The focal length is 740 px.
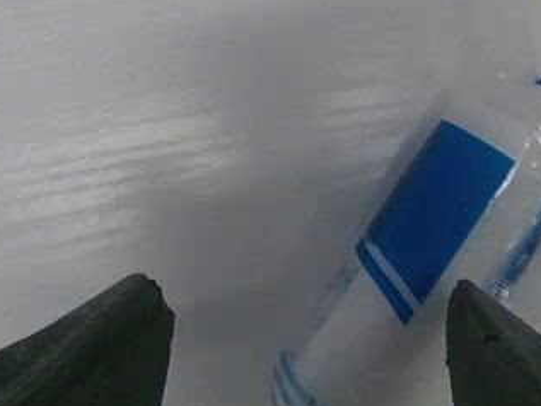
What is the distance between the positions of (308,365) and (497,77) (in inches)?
3.20

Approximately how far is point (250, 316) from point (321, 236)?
0.03 m

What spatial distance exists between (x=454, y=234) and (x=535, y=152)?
0.082 feet

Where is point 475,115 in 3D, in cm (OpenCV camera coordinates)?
(4.4, -1.9, 15.6)

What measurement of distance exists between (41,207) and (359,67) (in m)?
0.08

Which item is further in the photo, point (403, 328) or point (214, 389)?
point (214, 389)

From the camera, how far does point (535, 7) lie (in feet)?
0.57

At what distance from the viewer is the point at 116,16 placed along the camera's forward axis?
6.87 inches

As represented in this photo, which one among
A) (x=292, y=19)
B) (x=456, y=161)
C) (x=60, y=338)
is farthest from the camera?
(x=292, y=19)

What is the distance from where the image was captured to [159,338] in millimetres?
145

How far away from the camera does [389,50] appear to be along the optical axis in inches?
6.85

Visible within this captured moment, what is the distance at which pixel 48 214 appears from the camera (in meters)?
0.18

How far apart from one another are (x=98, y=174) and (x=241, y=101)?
0.04 m

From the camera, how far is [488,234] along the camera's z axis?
0.15 metres

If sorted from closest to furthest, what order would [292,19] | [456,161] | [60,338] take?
[60,338]
[456,161]
[292,19]

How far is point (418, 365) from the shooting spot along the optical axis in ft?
0.52

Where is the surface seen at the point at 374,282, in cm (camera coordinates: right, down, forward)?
(2.2, 1.7, 15.7)

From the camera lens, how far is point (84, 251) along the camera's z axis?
7.07 inches

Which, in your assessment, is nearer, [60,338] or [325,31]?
[60,338]

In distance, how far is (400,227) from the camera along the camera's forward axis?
6.11 inches

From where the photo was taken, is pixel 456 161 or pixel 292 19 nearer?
pixel 456 161

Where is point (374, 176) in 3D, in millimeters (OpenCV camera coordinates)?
(25, -6, 177)

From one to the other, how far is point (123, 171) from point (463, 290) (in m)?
0.09
